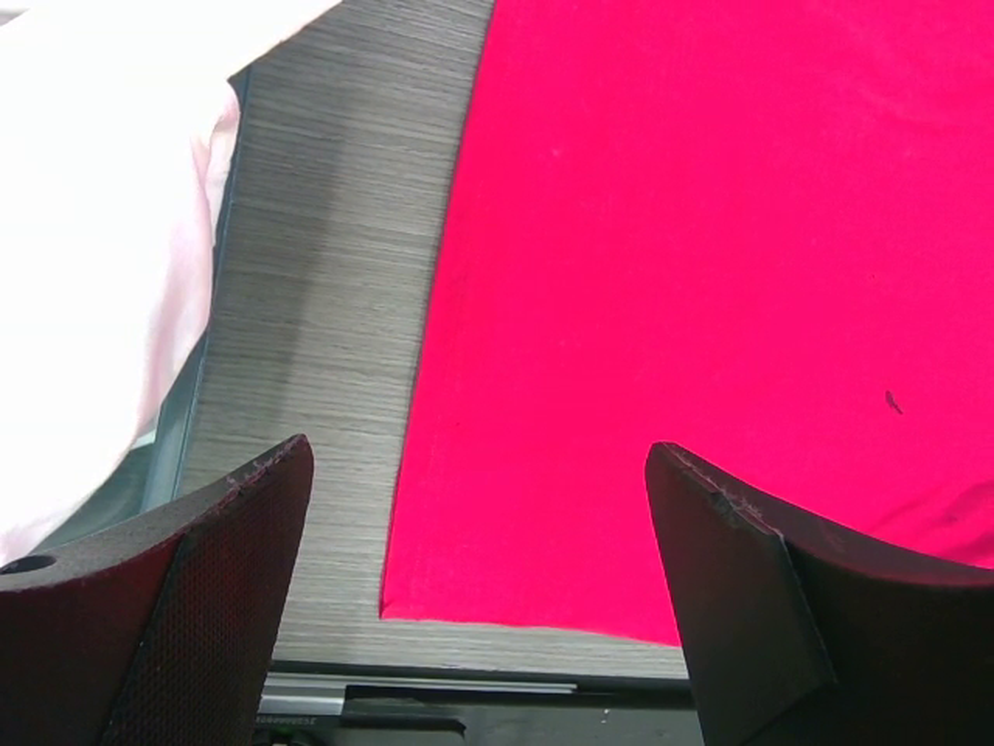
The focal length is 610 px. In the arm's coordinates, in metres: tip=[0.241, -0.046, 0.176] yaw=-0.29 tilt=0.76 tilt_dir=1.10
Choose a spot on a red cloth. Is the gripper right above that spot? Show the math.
Red cloth: pixel (719, 229)
Where the gripper would land: (432, 370)
Error right in the image ~ 0.153 m
Error up in the image ~ 0.073 m
Image right, in the arm's axes = (cos(yaw), sin(yaw)) = (cos(-0.29), sin(-0.29)) = (0.958, -0.286)
Image up, in the arm's axes = (-sin(yaw), cos(yaw)) = (0.286, 0.958)
Move = error right * image right + error up * image up = 0.153 * (0.958, -0.286) + 0.073 * (0.286, 0.958) = (0.167, 0.026) m
Goal = tip + move = (0.241, -0.046) + (0.167, 0.026) = (0.408, -0.020) m
Length of the move = sqrt(0.167**2 + 0.026**2) = 0.169 m
Lined up (within 0.02 m)? 0.169 >= 0.02, so no
